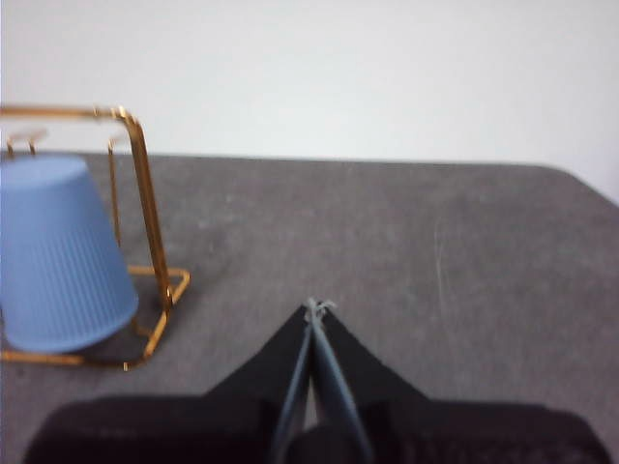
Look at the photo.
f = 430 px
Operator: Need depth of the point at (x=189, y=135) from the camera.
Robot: Roughly 29.5 in
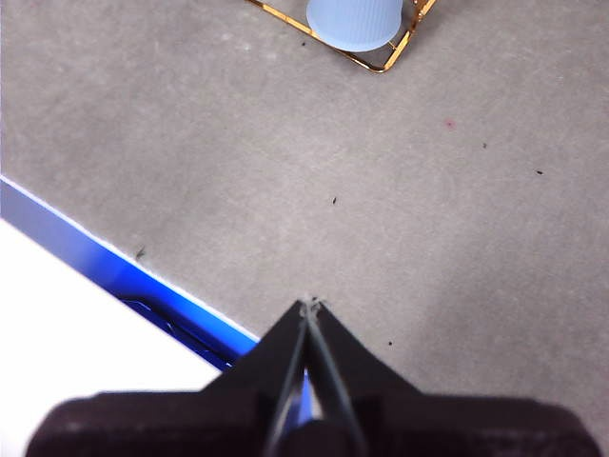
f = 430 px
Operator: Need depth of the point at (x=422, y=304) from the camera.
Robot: Roughly 13.4 in
